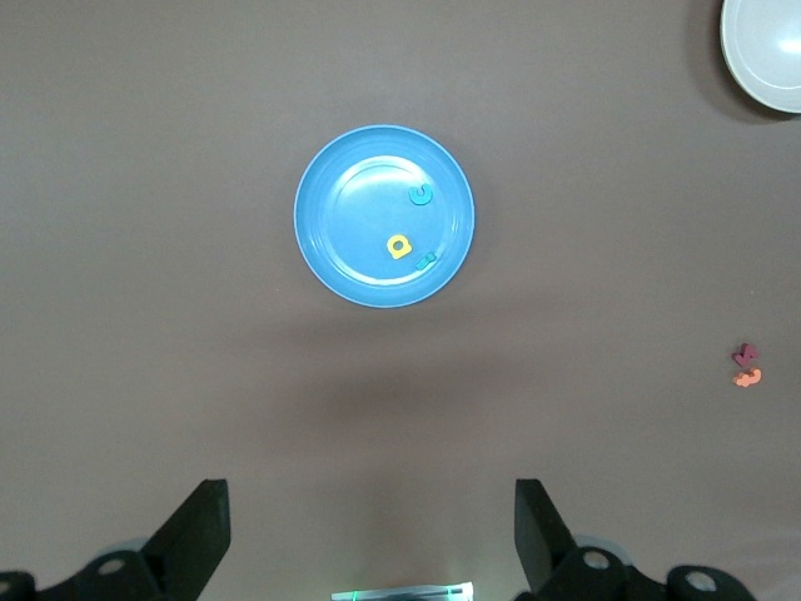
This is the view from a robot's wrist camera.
teleop here, will the blue plate at (384, 213) fit between the pads at 30 centimeters open?
yep
How much distance separates the camera from the blue plate at (384, 213)?
54.7 centimeters
